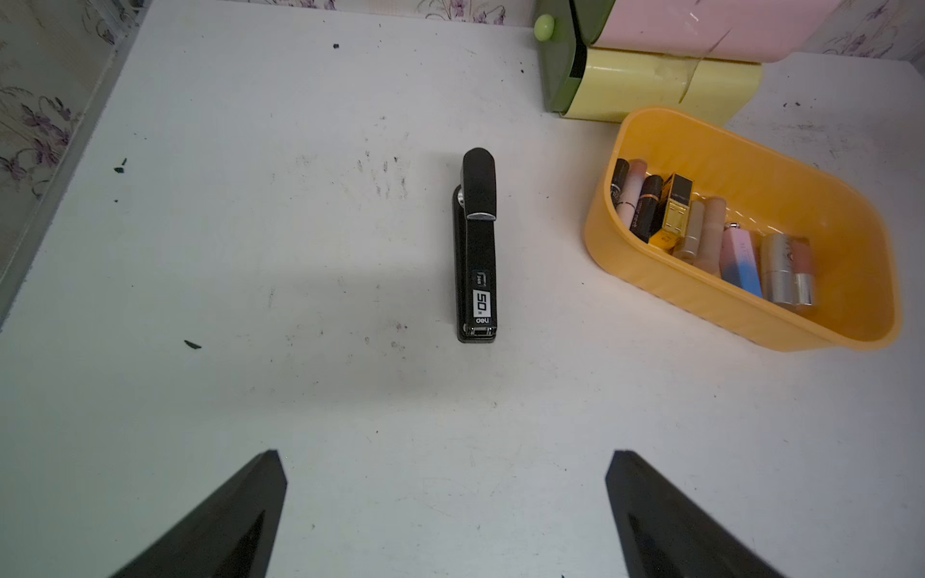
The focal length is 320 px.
Does the stapler at <477, 246> lie left or right of the jaws? Tell me briefly.
Answer: Confirmed: right.
how far forward along the tool axis is the stapler at <477, 246> relative to the finger tips
Tell me briefly.
Answer: Roughly 178 mm.
